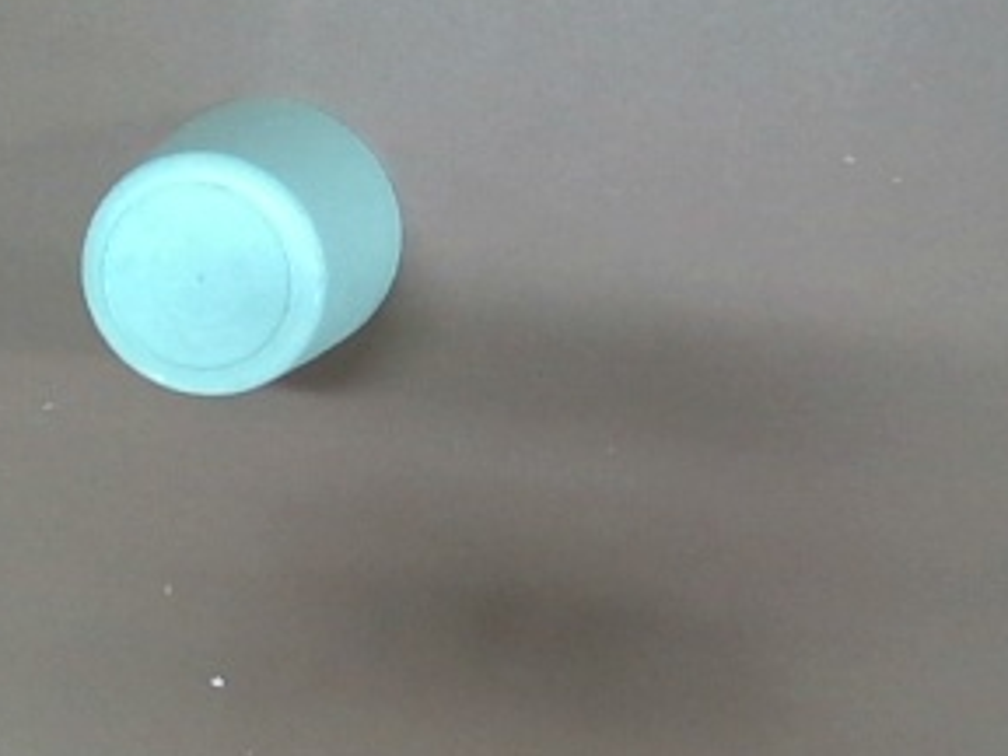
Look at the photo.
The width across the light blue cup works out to fifty-seven millimetres.
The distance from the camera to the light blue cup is three hundred five millimetres.
